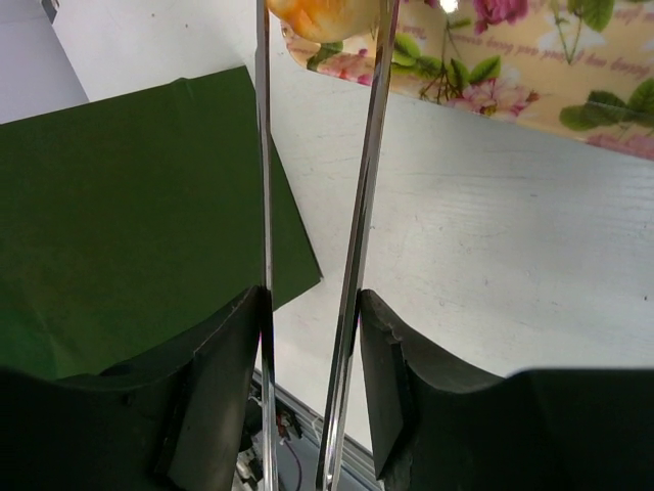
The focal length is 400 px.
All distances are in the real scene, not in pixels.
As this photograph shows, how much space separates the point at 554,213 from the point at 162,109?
0.268 m

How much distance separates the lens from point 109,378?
67 mm

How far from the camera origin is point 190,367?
0.249 feet

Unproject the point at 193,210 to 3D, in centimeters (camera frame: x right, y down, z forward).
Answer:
(-10.4, -3.2, 31.0)

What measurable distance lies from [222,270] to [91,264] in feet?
0.310

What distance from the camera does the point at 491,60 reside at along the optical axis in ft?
0.607

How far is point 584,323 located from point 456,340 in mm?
98

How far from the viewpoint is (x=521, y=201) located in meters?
0.210

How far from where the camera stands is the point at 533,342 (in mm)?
246

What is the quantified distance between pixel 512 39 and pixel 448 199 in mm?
94

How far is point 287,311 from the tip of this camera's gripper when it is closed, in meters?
0.372

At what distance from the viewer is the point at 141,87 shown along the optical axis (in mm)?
525

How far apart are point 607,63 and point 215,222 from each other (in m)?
0.265

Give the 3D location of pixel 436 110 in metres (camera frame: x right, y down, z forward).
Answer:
(0.061, -0.078, 0.222)

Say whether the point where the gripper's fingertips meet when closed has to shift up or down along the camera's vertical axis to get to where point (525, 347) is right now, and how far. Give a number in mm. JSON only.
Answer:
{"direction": "down", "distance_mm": 44}

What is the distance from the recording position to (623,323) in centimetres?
19.9

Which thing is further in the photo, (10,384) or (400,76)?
(400,76)

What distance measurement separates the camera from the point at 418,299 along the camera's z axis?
1.016ft

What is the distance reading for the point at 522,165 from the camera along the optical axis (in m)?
0.200

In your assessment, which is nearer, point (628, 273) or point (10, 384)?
point (10, 384)

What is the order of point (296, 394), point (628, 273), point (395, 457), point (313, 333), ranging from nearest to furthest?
point (395, 457)
point (628, 273)
point (313, 333)
point (296, 394)

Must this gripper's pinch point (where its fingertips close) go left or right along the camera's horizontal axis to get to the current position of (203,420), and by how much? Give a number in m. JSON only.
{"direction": "left", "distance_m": 0.018}

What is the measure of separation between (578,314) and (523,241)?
0.049 meters

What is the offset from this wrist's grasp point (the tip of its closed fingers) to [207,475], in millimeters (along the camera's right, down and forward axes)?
(-19, 31, -65)

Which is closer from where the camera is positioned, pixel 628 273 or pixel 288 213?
pixel 628 273

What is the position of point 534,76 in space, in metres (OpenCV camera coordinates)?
(0.092, -0.077, 0.175)

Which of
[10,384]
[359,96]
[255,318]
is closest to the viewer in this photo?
[10,384]
